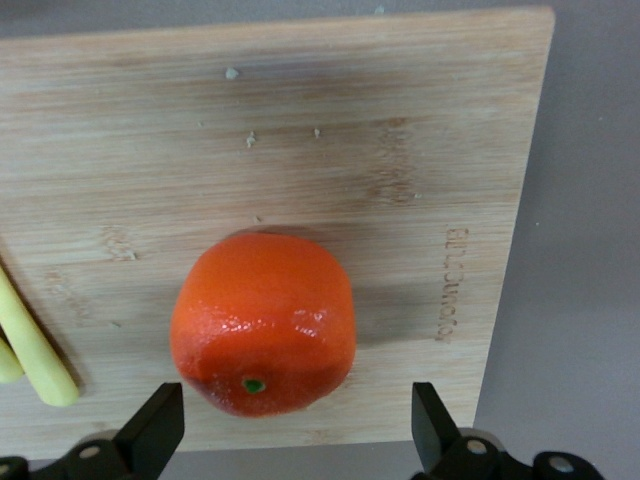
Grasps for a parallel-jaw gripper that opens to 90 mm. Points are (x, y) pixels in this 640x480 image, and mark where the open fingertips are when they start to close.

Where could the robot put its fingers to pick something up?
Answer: [[155, 300], [373, 331]]

